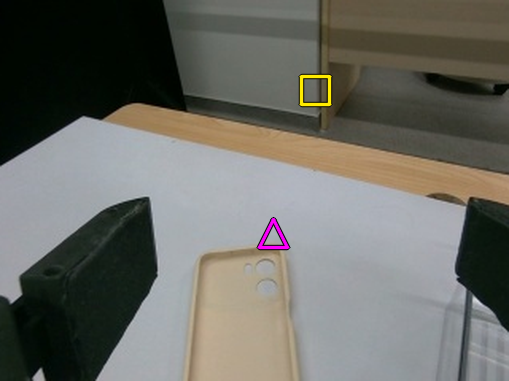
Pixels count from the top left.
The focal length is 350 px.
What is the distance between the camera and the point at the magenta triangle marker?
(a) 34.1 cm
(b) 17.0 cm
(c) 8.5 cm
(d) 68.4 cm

a

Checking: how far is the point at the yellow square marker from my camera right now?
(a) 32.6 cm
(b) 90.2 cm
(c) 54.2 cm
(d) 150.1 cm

d

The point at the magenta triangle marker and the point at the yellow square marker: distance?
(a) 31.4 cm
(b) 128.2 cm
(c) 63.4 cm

b

